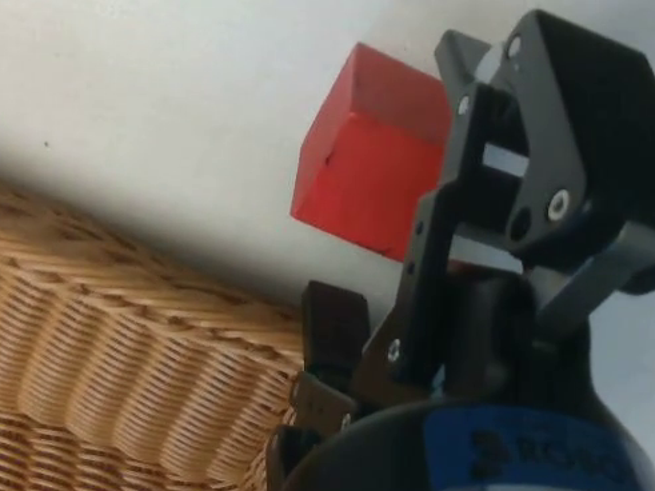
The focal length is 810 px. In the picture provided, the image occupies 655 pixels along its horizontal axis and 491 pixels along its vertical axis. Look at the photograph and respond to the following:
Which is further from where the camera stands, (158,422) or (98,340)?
(158,422)

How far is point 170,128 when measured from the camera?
31.8 cm

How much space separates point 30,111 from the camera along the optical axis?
0.316m

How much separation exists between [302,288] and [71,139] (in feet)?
0.386

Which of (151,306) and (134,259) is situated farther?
(134,259)

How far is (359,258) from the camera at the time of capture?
0.354 m

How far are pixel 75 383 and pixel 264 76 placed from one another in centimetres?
19.2

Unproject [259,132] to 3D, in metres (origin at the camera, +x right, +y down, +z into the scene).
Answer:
(-0.026, -0.044, 0.317)

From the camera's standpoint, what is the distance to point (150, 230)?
35.0 cm

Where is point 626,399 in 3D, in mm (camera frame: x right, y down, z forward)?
(146, 75, 400)

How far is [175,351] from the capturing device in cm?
37.9

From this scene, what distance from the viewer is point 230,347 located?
1.015ft

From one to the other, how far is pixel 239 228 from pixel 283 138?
0.050 m

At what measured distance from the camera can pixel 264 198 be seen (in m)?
0.337

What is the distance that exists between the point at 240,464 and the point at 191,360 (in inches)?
3.16

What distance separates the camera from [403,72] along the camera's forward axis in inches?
11.49

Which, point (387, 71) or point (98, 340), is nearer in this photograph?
point (387, 71)

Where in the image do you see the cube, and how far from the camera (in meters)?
[371, 170], 0.268 meters
